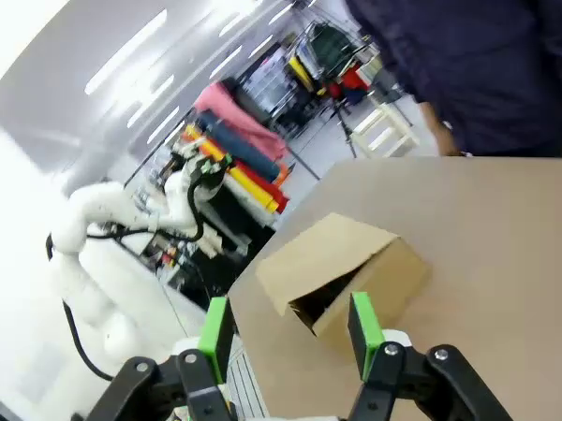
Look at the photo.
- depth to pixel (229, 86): 2.1 m.
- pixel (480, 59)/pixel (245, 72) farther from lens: Pixel (245, 72).
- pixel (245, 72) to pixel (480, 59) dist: 7.0 m.
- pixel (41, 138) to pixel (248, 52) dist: 5.0 m.
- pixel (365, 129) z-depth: 2.7 m.
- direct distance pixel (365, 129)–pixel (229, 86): 1.2 m.
